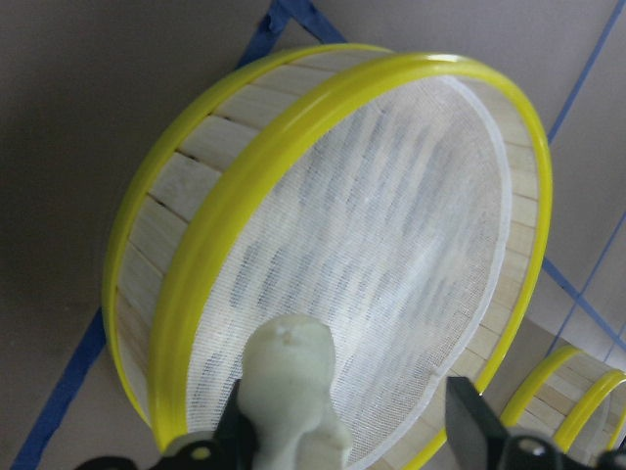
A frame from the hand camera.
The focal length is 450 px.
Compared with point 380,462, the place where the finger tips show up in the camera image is higher.
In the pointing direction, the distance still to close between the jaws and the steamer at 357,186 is 0.049 metres.
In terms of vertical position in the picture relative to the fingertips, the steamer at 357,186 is further up.
